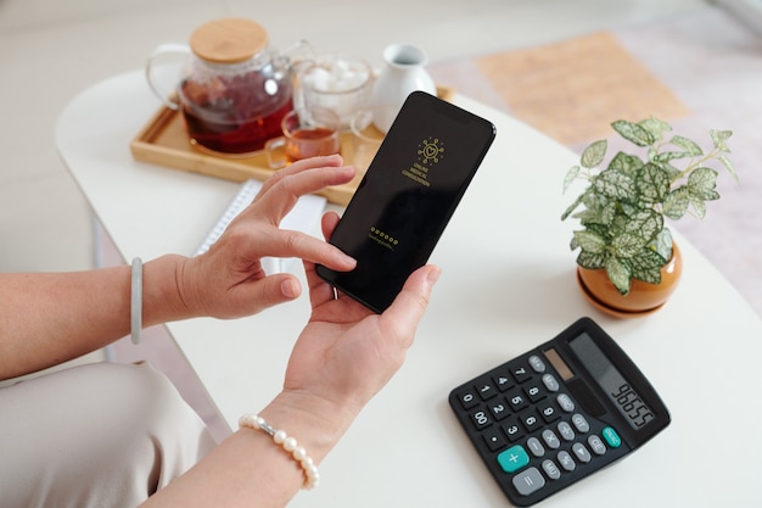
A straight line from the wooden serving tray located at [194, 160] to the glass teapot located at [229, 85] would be 8 cm long.
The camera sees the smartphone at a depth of 80 cm.
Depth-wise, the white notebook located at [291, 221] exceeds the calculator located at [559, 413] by 15 cm.
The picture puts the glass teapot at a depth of 100 cm.
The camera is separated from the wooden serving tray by 100 cm.
